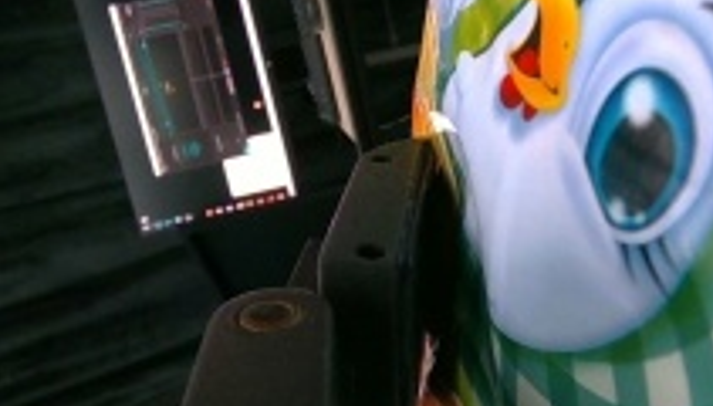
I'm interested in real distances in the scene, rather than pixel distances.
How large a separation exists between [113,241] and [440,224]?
223.5cm

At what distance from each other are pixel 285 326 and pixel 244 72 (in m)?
1.760

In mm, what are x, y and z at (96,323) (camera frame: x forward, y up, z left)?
(2255, -344, 727)

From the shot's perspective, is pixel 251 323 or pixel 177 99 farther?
pixel 177 99

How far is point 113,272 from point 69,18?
2.330ft

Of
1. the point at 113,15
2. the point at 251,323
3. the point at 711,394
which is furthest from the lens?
the point at 113,15

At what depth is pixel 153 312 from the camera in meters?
2.258

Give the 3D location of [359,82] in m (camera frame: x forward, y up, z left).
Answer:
(1.294, 0.209, -0.011)

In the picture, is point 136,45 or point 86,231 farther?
point 86,231

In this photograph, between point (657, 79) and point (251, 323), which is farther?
point (251, 323)

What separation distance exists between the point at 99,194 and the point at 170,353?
19.70 inches

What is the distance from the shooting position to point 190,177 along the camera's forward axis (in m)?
1.821

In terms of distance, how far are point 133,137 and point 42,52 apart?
54.7 cm

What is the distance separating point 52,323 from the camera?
2250mm

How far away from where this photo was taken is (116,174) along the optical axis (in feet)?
7.253

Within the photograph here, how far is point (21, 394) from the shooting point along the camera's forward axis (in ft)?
7.437

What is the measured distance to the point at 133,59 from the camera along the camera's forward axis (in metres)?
1.792

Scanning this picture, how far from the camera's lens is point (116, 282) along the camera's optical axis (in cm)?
224.6

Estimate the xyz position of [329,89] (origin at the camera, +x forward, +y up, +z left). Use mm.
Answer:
(1530, 231, 49)

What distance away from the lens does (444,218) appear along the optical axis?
10.8 centimetres

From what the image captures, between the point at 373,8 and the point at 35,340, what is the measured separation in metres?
1.332

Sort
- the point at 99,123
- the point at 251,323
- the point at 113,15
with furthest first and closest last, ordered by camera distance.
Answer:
the point at 99,123, the point at 113,15, the point at 251,323

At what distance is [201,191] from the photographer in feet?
5.989
